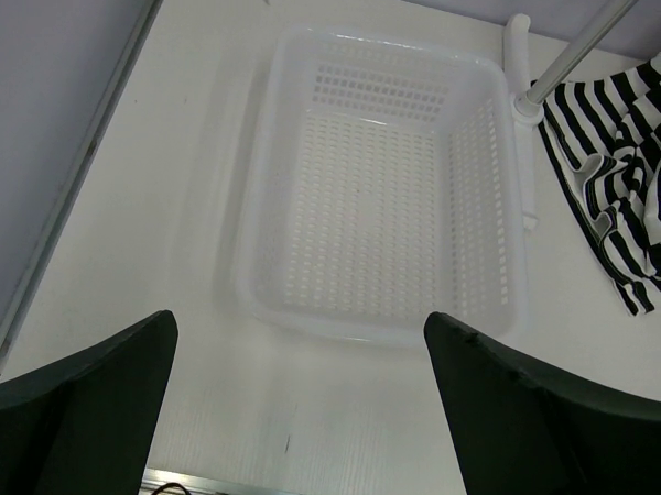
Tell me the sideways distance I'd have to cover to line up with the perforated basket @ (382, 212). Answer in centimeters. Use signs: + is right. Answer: +8.7
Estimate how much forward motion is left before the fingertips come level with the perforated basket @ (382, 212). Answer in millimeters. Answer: 303
